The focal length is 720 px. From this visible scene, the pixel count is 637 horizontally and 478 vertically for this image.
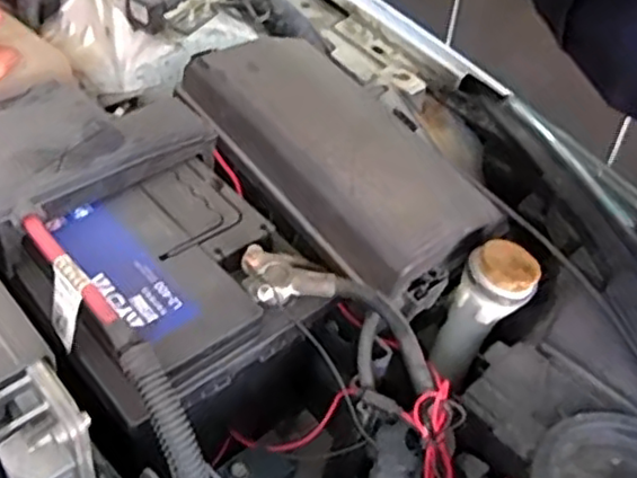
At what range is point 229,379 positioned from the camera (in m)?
0.447

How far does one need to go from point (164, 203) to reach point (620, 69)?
31.8cm

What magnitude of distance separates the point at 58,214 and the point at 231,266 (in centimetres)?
12.1

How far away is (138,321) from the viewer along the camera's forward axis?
0.420m

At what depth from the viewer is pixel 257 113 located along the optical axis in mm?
560

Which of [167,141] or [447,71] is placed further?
[447,71]

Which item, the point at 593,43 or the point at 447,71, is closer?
the point at 593,43

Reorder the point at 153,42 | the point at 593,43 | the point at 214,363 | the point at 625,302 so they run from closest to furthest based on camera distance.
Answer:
1. the point at 593,43
2. the point at 214,363
3. the point at 625,302
4. the point at 153,42

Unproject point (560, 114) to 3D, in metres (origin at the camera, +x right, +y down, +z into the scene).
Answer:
(0.746, -0.390, 2.309)

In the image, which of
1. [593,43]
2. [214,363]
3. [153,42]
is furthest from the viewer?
[153,42]

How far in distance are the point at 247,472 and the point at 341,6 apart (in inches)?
18.72

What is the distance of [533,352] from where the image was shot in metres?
0.503

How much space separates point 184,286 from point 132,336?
0.232ft

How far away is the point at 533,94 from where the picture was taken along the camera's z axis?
93.45 inches

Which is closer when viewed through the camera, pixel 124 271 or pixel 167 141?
pixel 124 271

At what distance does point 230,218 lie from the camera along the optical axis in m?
0.495

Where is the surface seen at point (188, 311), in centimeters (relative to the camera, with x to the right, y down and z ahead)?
(-7.9, 4.4, 42.9)

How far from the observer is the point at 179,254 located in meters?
0.462

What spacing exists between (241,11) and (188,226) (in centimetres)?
30.6

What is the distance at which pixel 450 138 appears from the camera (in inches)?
27.15

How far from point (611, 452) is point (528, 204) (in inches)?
8.53

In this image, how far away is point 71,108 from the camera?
1.653ft

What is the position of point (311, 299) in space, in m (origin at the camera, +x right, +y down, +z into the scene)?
(-0.005, 0.040, 0.476)
